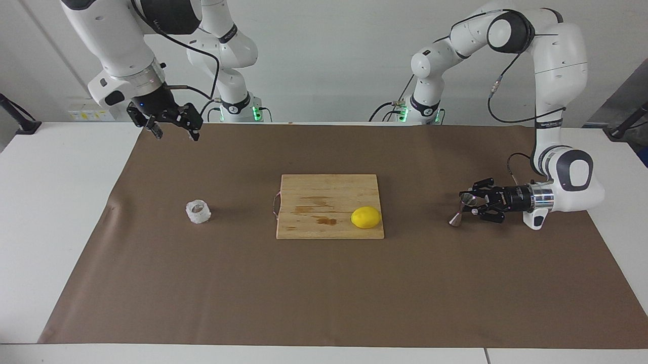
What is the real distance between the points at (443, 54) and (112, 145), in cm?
126.0
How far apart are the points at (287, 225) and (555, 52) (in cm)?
84.4
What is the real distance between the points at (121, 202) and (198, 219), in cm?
28.0
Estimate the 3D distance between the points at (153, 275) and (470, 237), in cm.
94.7
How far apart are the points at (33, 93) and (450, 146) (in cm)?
231.7
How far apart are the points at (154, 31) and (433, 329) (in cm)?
91.8
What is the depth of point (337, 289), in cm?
86.6
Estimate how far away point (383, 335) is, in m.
0.80
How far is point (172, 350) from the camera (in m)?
0.77
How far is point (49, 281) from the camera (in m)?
0.86
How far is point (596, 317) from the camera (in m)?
0.84
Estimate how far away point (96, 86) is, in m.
0.56
